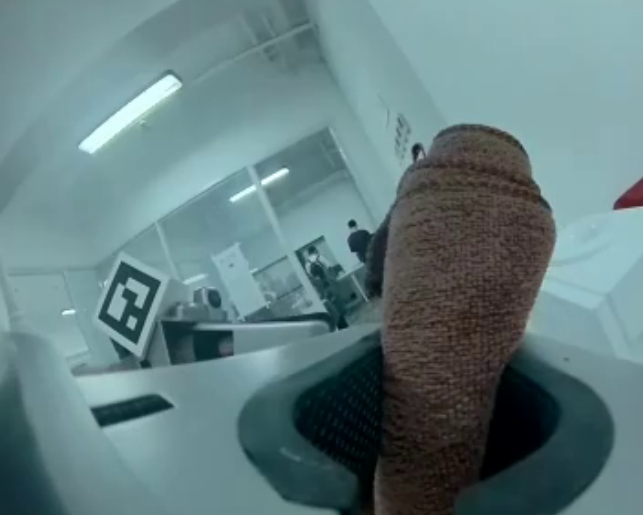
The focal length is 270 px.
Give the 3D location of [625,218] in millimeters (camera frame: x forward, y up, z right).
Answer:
(294, 37, 525)

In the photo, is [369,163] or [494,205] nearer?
[494,205]

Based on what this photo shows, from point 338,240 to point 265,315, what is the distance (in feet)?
10.373

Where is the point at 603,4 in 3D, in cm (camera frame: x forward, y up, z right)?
(43.5, 108.0, 114.0)

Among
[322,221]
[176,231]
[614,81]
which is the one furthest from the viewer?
[322,221]

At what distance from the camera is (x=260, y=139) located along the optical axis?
9.093 feet

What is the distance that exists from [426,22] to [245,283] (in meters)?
2.694

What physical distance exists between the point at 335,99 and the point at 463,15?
2147mm

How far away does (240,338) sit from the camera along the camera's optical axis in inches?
8.34

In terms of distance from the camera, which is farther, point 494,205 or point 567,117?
point 567,117

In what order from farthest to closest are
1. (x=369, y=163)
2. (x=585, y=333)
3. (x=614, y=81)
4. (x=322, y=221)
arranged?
(x=322, y=221) > (x=369, y=163) > (x=614, y=81) > (x=585, y=333)

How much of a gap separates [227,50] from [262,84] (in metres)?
0.515

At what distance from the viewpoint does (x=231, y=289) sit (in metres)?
2.954

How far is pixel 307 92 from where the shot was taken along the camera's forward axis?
263.2 centimetres

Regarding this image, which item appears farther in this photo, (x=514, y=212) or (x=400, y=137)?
(x=400, y=137)

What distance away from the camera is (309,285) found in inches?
110.65

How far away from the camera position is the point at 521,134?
1.977 ft

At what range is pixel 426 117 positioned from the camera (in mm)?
789

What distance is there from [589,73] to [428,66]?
63.8 cm

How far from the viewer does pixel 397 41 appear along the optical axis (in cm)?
66.9

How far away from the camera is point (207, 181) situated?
292.2 centimetres

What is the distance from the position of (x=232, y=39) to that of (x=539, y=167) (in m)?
2.843

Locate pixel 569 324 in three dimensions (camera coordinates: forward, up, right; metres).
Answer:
(0.346, -0.140, 0.390)
